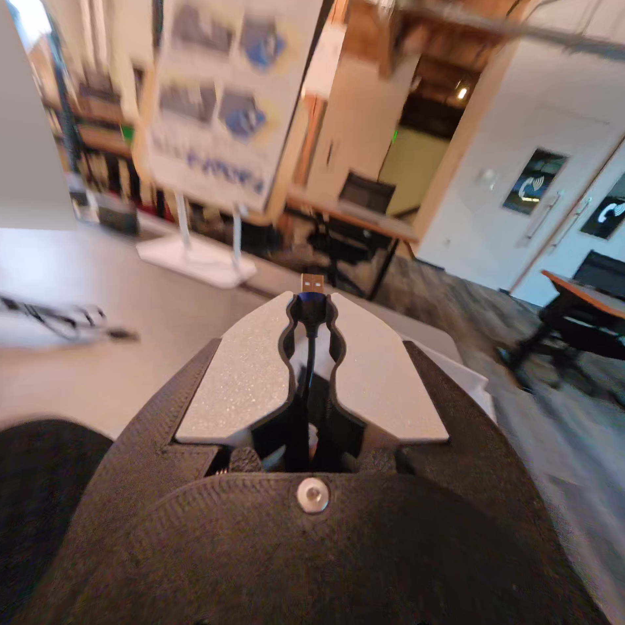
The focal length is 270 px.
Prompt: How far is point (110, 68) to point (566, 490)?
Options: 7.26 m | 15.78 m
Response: 7.26 m

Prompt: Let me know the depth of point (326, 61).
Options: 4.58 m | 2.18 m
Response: 2.18 m

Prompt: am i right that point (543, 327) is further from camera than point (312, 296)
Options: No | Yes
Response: Yes

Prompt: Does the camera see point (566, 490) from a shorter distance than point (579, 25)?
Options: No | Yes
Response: Yes

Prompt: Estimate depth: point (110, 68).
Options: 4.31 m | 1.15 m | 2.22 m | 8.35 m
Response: 4.31 m

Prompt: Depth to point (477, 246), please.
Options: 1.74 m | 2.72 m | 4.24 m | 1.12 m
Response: 4.24 m

